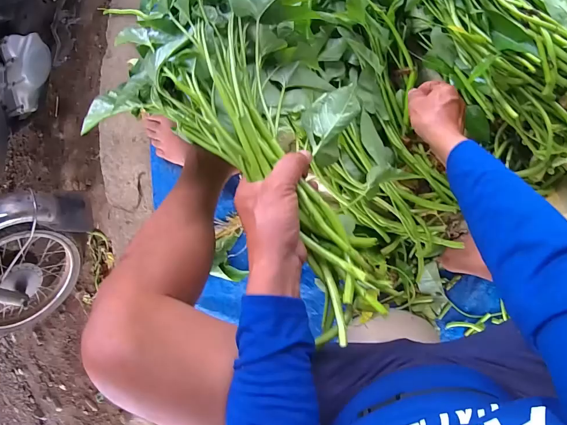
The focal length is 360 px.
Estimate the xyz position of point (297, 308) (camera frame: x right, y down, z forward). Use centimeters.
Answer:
(1.3, 9.9, 36.3)

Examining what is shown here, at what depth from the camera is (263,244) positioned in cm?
35.4

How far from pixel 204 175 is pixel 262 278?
0.27 metres

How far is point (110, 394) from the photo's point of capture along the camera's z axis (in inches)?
12.09

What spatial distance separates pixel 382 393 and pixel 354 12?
0.57m

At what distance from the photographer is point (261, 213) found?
36.2cm

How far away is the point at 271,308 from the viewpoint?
342 millimetres

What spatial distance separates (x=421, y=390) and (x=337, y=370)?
120mm

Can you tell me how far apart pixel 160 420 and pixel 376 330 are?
0.45 meters

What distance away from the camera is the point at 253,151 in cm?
39.3

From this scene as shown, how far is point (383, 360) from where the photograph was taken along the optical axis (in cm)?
42.3

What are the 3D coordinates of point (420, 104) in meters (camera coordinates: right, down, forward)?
(0.187, -0.160, 0.470)

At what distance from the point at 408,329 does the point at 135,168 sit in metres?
0.67

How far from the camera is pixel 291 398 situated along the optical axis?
0.32 m

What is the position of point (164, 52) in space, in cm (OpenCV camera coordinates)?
(-15.5, -19.1, 38.4)

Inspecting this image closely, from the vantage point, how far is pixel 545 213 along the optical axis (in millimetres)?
272

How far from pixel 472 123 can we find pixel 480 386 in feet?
1.54

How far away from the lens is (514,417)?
0.18 metres
